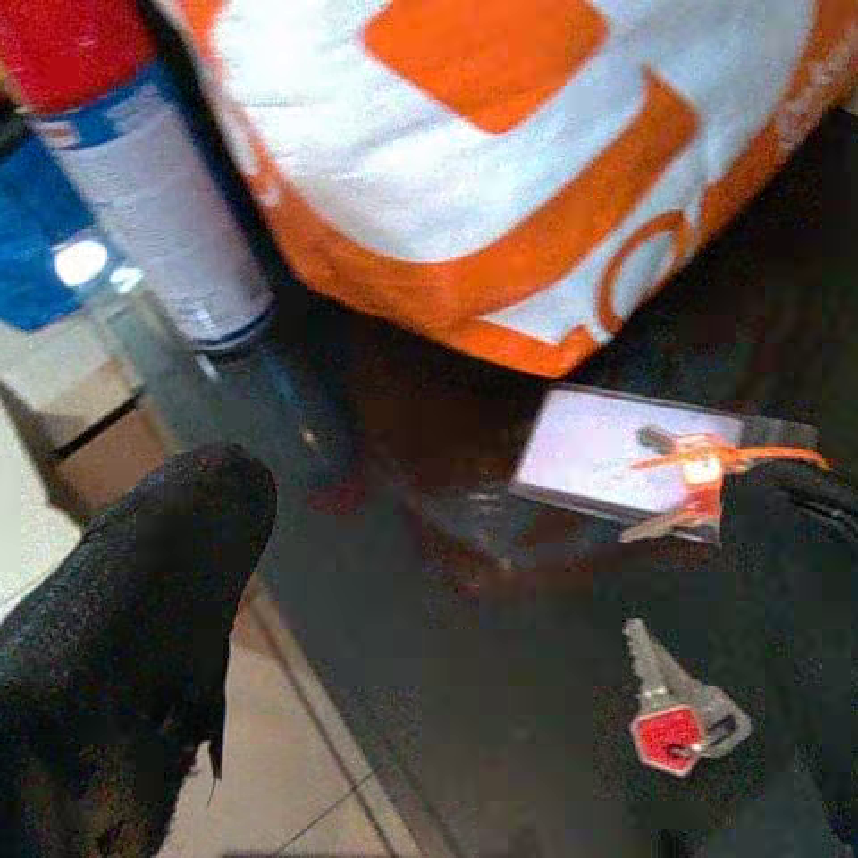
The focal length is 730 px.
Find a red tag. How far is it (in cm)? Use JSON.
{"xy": [665, 731], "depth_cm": 24.2}
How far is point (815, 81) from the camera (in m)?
0.328
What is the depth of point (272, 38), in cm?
22.9
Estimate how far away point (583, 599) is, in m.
0.283
